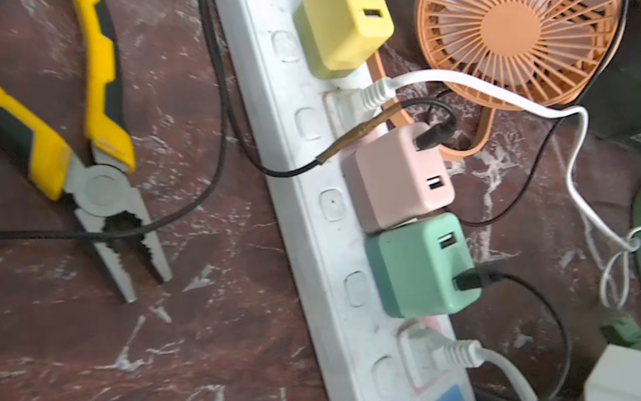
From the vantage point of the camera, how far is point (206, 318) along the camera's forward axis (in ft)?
0.680

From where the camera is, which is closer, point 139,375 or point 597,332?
point 139,375

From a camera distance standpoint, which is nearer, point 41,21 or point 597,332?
point 41,21

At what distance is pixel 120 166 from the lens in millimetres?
184

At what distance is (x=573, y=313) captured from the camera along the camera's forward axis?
38.9cm

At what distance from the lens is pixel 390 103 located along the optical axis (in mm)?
233

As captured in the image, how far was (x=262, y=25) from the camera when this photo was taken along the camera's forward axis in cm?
22.6

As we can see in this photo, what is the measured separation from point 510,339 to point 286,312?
19.6 cm

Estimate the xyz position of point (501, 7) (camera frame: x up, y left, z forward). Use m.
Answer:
(0.121, -0.121, 0.277)

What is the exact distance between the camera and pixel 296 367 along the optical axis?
8.95 inches

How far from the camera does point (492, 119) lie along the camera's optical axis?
37.5 cm

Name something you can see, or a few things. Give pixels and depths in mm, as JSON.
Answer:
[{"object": "yellow-and-black pliers", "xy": [99, 185], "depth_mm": 178}]

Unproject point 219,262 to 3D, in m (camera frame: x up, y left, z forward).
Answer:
(-0.028, 0.050, 0.216)

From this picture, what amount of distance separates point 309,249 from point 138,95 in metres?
0.110

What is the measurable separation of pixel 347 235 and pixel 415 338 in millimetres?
62

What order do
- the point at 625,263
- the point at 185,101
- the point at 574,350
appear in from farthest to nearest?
1. the point at 625,263
2. the point at 574,350
3. the point at 185,101

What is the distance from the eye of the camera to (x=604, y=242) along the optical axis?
1.498 ft

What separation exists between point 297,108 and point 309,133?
0.046ft
